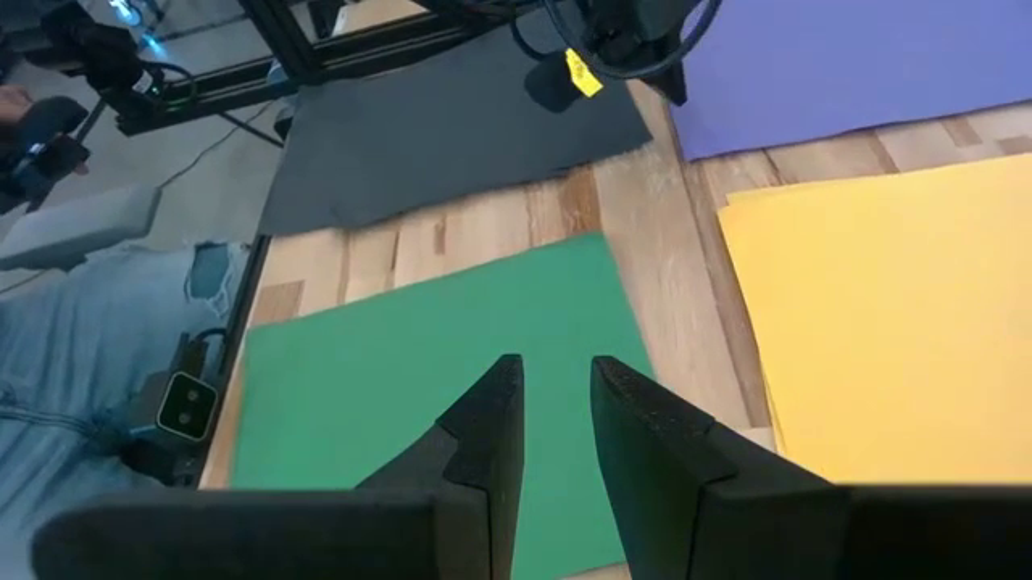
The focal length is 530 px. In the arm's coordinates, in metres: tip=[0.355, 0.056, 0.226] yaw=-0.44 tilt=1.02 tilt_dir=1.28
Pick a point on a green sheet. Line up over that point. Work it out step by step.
Green sheet: pixel (360, 369)
Spot straight below the gripper: (634, 571)
Error right in the image ≈ -0.188 m
Error up in the image ≈ 0.144 m
Image right, in the arm's axes = (cos(yaw), sin(yaw)) = (cos(-0.44), sin(-0.44)) = (0.905, -0.426)
Image up, in the arm's axes = (-sin(yaw), cos(yaw)) = (0.426, 0.905)
Move = error right · image right + error up · image up = -0.188 · (0.905, -0.426) + 0.144 · (0.426, 0.905) = (-0.109, 0.210) m
Goal = tip + move = (0.355, 0.056) + (-0.109, 0.210) = (0.246, 0.266) m
Length of the move = √((-0.109)² + 0.210²) = 0.237 m
Lined up before the move (within 0.02 m)? 0.237 ≥ 0.02, so no
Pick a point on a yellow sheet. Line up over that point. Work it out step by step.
Yellow sheet: pixel (882, 260)
Spot straight below the gripper: (634, 571)
Error right in the image ≈ 0.188 m
Error up in the image ≈ 0.177 m
Image right, in the arm's axes = (cos(yaw), sin(yaw)) = (cos(-0.44), sin(-0.44)) = (0.905, -0.426)
Image up, in the arm's axes = (-sin(yaw), cos(yaw)) = (0.426, 0.905)
Move = error right · image right + error up · image up = 0.188 · (0.905, -0.426) + 0.177 · (0.426, 0.905) = (0.246, 0.080) m
Goal = tip + move = (0.355, 0.056) + (0.246, 0.080) = (0.601, 0.136) m
Length of the move = √(0.246² + 0.080²) = 0.259 m
Lined up before the move (within 0.02 m)? 0.259 ≥ 0.02, so no
